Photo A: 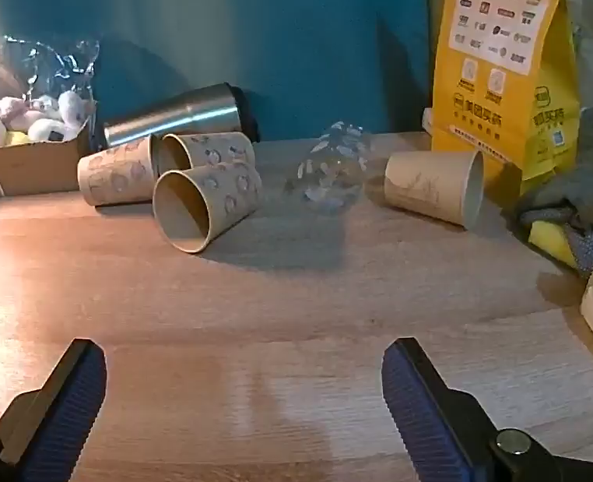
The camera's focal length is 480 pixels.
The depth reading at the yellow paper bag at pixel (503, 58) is 0.400 meters.
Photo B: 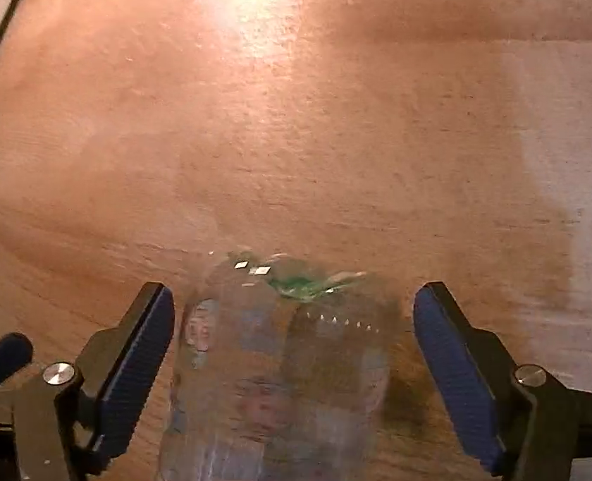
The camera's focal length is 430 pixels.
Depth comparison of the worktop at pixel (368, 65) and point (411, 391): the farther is the worktop at pixel (368, 65).
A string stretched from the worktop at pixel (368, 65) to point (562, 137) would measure 0.084 meters.
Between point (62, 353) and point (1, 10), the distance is 0.394 meters.
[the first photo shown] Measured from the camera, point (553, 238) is 0.380 meters away.
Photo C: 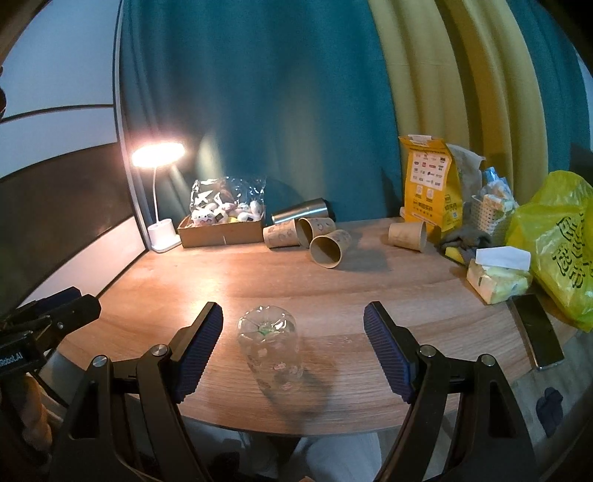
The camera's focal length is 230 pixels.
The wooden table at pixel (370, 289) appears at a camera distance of 0.401 meters.
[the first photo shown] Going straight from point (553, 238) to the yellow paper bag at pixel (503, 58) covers 0.171 meters.
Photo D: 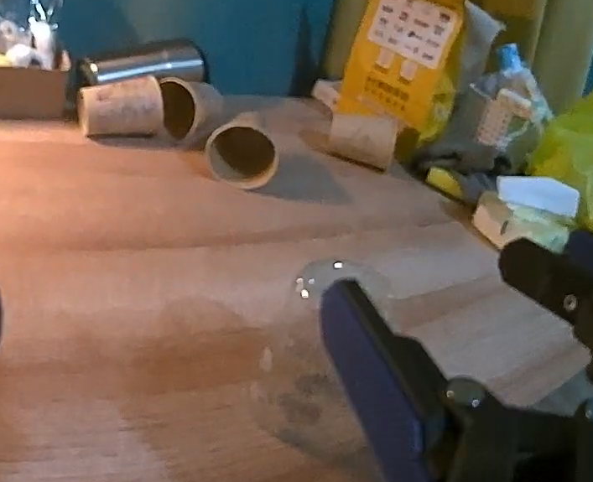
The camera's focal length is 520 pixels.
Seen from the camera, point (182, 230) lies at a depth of 0.456 meters.
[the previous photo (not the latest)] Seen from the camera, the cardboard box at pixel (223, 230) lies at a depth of 0.625 meters.
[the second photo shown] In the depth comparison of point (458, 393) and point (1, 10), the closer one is point (458, 393).
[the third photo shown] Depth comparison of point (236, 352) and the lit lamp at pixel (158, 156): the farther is the lit lamp at pixel (158, 156).
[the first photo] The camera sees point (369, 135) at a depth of 0.632 meters.
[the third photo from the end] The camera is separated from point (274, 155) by 0.179 meters.
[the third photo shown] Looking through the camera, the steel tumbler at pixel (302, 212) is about 0.629 meters away.
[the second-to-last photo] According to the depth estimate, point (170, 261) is 0.582 meters from the camera.
